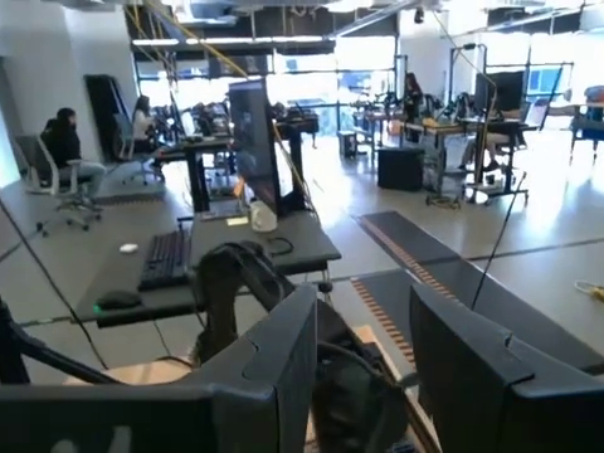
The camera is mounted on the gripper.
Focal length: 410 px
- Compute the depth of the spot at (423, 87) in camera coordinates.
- In this image, the depth of the spot at (423, 87) is roughly 236.7 in.
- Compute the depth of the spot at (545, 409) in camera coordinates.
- In this image, the depth of the spot at (545, 409) is roughly 2.0 in.
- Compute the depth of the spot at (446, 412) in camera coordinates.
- In this image, the depth of the spot at (446, 412) is roughly 3.2 in.
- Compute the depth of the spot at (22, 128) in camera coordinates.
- In this image, the depth of the spot at (22, 128) is roughly 222.0 in.
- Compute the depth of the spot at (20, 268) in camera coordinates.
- In this image, the depth of the spot at (20, 268) is roughly 148.4 in.
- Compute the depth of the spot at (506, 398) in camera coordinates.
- In this image, the depth of the spot at (506, 398) is roughly 2.4 in.
